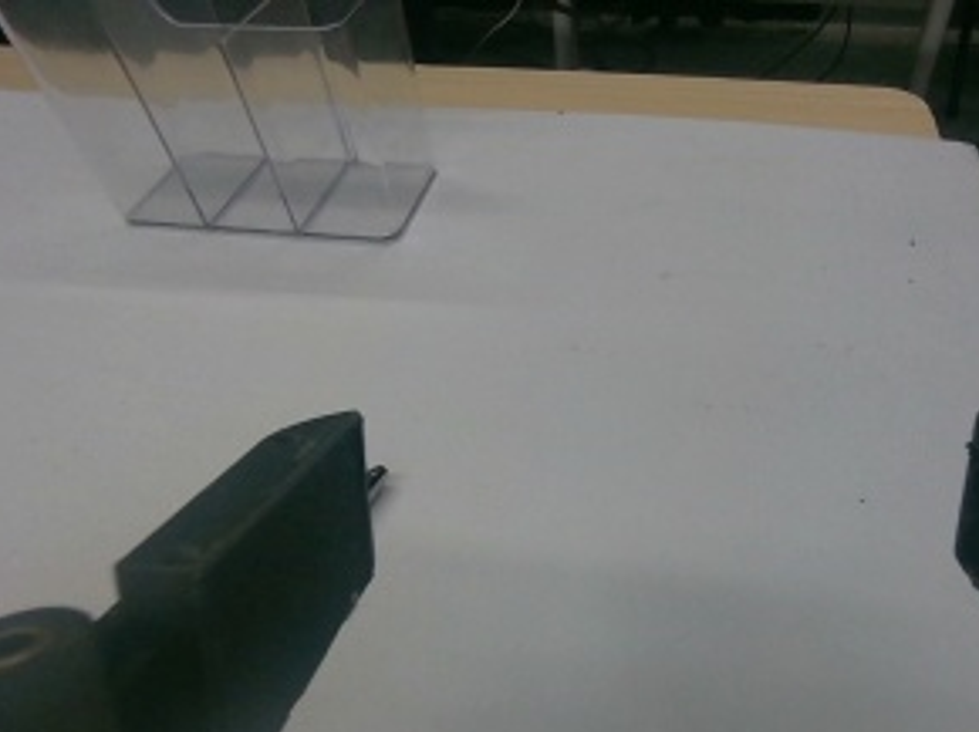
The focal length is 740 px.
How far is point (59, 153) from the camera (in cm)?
35.0
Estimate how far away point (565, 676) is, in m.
0.180
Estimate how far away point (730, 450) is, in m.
0.225
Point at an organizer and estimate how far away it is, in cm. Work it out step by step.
Location: (237, 102)
Opposite edges: (62, 119), (420, 119)
Apparent size = 420 - 62 = 358 px
Actual size ≈ 13.3 cm
Depth = focal length * actual size / apparent size = 740 * 13.3 / 358 = 27.5 cm
